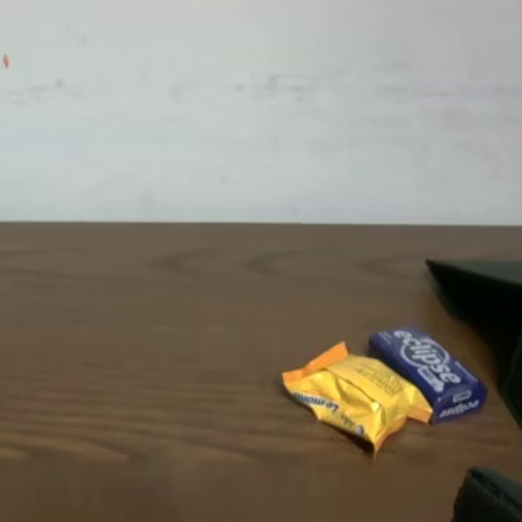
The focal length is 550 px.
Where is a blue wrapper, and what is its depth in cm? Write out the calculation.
Position in the image: (408, 351)
Endpoints: (392, 330), (466, 413)
Size in the image = sqrt((466 - 392)^2 + (413 - 330)^2) = 111 px
Actual size: about 7.2 cm
Distance = focal length * actual size / size in the image = 550 * 7.2 / 111 = 35.7 cm
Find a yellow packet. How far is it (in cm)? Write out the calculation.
Position in the image: (349, 386)
Endpoints: (335, 425), (380, 362)
Size in the image = sqrt((380 - 335)^2 + (425 - 362)^2) = 77 px
Actual size: about 5.0 cm
Distance = focal length * actual size / size in the image = 550 * 5.0 / 77 = 35.7 cm
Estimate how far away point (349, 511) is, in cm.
28.9
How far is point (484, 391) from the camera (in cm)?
34.6
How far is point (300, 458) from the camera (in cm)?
32.1
